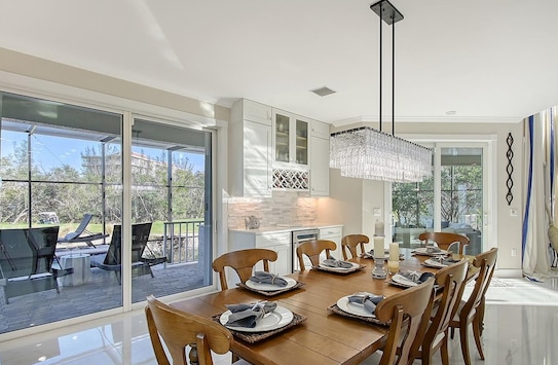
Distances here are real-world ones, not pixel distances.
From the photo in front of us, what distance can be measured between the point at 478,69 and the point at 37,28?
403cm

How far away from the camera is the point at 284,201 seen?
5111mm

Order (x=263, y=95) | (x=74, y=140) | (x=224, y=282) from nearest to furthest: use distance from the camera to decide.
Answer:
(x=224, y=282) → (x=74, y=140) → (x=263, y=95)

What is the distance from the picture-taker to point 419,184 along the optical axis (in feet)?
16.9

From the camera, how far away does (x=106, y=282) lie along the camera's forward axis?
3.52 m

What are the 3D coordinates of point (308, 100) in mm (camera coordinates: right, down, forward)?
(416, -1114, 4240)

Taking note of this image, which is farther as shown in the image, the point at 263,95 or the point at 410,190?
the point at 410,190

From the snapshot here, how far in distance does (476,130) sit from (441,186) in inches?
42.9

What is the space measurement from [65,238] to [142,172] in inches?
40.4

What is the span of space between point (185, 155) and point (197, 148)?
0.21 m

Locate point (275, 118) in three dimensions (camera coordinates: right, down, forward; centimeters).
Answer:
(-3, -93, 460)

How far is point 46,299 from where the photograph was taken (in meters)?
3.17

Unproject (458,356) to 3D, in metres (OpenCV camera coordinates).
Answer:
(1.52, 1.47, 2.46)

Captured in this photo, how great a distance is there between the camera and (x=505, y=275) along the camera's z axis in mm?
4814

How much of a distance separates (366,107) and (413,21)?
7.16ft

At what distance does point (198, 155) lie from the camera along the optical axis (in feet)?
14.1

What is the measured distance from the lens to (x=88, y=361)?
2502 millimetres

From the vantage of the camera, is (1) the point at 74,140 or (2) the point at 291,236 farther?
(2) the point at 291,236

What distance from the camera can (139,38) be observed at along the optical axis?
2739 millimetres

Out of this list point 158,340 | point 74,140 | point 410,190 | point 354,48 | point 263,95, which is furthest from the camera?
point 410,190

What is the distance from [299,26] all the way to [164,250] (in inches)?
119

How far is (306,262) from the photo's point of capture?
4.50m

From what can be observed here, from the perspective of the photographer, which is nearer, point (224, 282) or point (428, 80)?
point (224, 282)
